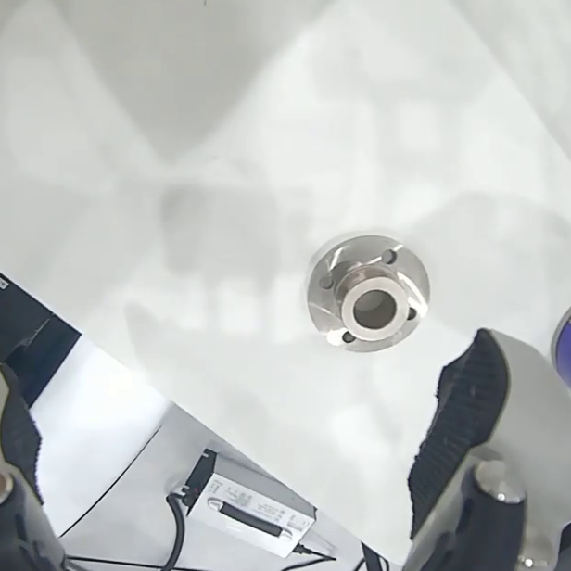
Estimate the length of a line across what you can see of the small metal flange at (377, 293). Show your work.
Actual span: about 5.8 cm
Edges: (305, 293), (429, 293)
Apparent span = 429 - 305 = 124 px
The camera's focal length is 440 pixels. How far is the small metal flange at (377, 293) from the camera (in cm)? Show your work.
Distance = focal length * actual span / apparent span = 440 * 5.8 / 124 = 20.6 cm
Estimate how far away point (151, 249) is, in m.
0.214
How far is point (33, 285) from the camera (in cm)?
22.6
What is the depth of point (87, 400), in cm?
53.0
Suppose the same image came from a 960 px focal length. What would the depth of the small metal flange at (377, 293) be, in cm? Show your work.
Distance = focal length * actual span / apparent span = 960 * 5.8 / 124 = 44.9 cm
